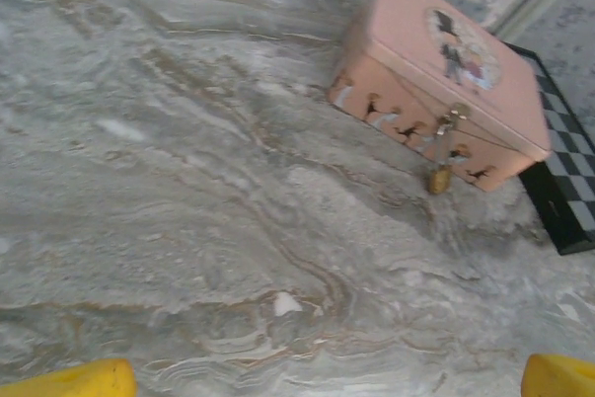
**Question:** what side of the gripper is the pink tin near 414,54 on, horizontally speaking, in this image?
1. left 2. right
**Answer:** 2.

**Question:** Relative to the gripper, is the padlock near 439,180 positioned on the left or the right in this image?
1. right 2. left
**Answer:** 1.

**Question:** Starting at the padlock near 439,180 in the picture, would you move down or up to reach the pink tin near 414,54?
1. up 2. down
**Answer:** 1.

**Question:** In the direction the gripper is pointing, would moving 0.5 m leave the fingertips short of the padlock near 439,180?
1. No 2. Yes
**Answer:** 1.

